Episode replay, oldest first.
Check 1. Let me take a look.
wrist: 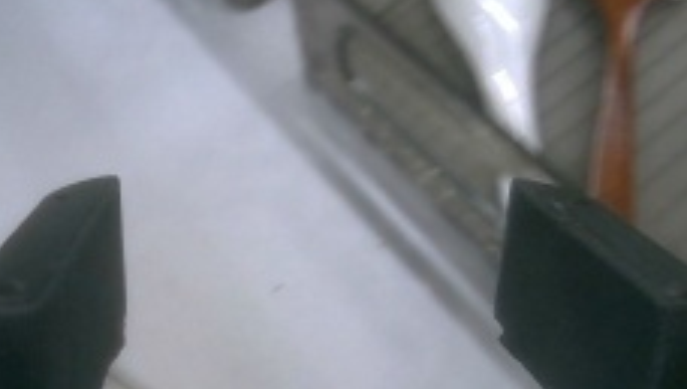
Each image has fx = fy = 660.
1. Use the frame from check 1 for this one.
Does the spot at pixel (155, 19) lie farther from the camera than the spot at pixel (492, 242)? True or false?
True
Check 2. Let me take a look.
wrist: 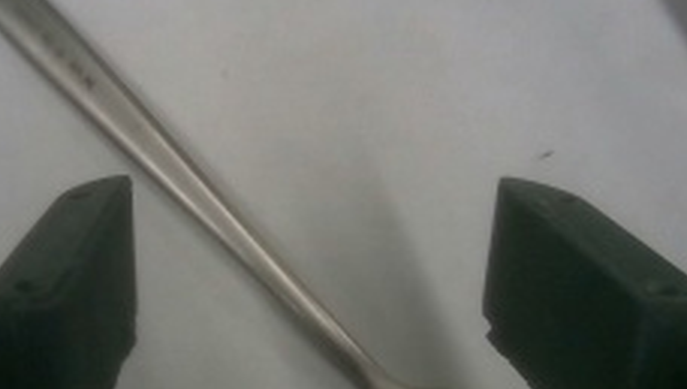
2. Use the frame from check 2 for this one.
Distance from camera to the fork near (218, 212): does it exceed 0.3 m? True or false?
False
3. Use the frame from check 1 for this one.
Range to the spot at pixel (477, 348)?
It's roughly 0.221 m from the lens.
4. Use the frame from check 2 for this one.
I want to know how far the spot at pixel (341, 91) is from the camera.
It's 0.147 m away.
